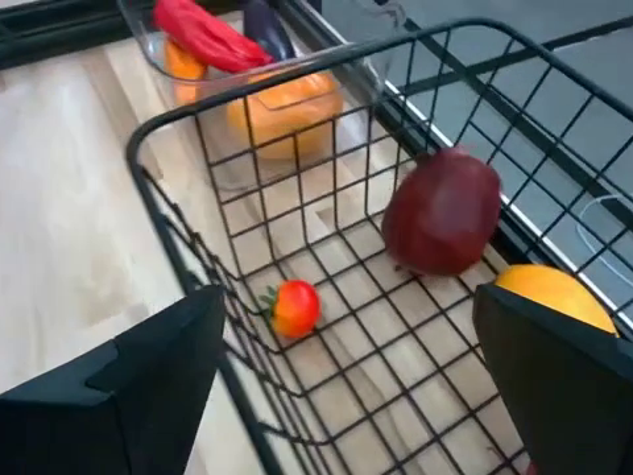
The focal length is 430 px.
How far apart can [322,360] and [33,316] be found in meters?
0.182

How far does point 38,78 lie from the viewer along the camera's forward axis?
39.8cm

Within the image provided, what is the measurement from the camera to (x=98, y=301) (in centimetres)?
27.4

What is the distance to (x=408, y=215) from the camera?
259mm

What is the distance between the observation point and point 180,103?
13.16 inches

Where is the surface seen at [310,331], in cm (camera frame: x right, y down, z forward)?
(-0.4, 5.5, 25.3)

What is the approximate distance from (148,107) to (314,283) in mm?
228

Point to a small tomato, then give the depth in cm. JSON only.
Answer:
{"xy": [294, 306], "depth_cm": 24.3}

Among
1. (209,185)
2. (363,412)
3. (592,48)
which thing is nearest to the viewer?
(363,412)

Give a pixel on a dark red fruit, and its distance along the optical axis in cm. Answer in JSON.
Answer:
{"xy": [443, 210], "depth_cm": 25.0}

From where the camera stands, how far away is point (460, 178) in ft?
0.844

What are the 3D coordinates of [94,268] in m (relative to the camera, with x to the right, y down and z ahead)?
(-0.149, 0.021, 0.288)

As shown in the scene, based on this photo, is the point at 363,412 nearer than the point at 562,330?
No

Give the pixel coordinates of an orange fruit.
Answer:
[554, 302]

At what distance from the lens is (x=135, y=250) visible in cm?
29.7

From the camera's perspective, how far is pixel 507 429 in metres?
0.237

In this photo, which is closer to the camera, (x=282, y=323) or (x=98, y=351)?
(x=98, y=351)

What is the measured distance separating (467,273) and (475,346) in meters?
0.052

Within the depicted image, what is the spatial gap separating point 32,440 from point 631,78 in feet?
5.321

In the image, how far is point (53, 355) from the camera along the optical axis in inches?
9.98
